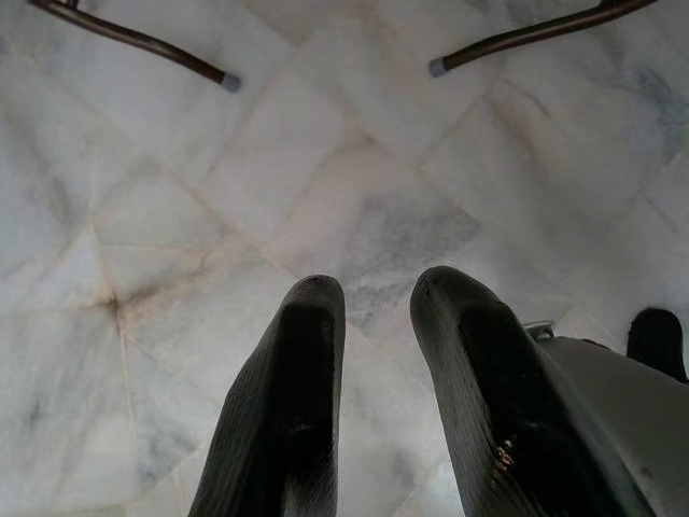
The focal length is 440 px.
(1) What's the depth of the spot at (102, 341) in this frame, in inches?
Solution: 28.2 inches.
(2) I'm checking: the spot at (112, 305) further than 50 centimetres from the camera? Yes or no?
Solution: Yes.
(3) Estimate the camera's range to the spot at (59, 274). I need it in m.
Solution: 0.730 metres.
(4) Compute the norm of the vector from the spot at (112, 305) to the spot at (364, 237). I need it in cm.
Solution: 43.0 centimetres.
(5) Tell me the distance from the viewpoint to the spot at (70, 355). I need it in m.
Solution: 0.721 metres.
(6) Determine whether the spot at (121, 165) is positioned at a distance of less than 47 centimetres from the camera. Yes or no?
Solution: No.
